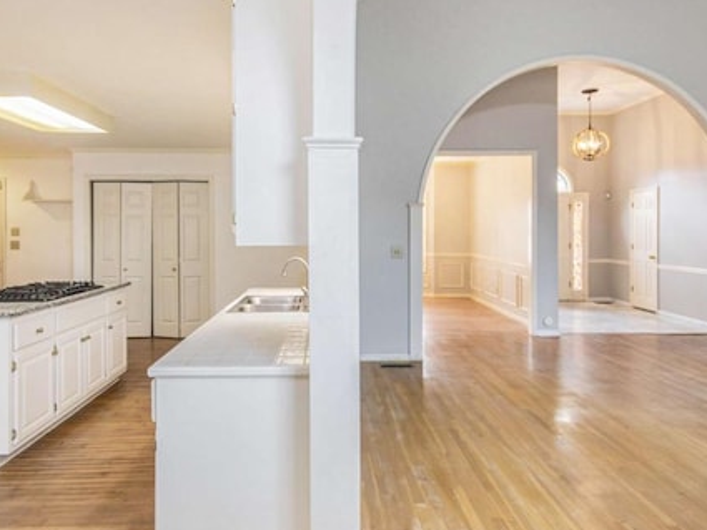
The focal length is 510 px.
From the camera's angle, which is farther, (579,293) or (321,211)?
(579,293)

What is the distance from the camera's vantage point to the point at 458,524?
2382 mm

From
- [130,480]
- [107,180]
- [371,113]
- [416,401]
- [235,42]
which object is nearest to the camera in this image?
[235,42]

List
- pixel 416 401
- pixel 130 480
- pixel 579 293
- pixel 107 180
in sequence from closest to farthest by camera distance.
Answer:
pixel 130 480 → pixel 416 401 → pixel 107 180 → pixel 579 293

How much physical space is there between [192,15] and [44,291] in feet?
8.15

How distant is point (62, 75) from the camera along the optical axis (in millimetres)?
3216

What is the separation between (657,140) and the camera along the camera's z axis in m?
7.96

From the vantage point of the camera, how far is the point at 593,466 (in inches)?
117

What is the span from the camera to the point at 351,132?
1.54 meters

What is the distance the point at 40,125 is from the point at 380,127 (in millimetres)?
3020

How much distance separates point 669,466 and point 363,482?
5.69 ft

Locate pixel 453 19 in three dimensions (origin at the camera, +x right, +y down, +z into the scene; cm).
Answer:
(97, -241, 481)

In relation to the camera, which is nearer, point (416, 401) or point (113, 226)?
point (416, 401)

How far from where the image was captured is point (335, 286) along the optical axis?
1.59 meters

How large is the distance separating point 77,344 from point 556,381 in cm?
390

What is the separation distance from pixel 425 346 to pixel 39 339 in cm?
391

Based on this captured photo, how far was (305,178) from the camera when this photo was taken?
1.92 metres

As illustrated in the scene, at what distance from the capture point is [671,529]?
237 cm

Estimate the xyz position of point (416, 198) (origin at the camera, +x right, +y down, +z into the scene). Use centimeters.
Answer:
(62, -67, 503)

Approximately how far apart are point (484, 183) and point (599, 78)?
2600mm

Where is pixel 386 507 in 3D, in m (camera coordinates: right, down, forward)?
(0.16, 1.16, 2.52)

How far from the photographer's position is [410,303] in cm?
508

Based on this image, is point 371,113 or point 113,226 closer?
point 371,113
